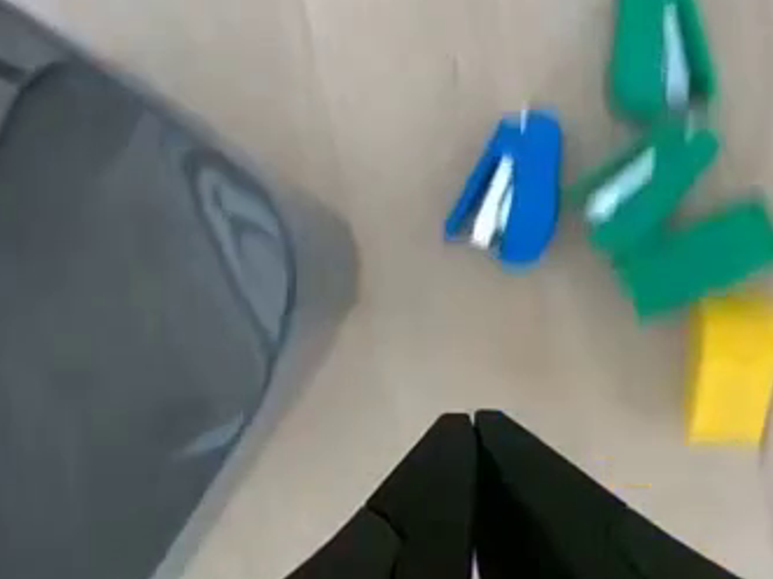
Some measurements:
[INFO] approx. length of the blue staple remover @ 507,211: 3.7 cm
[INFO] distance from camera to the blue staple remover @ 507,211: 19.4 cm
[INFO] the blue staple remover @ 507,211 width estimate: 2.3 cm
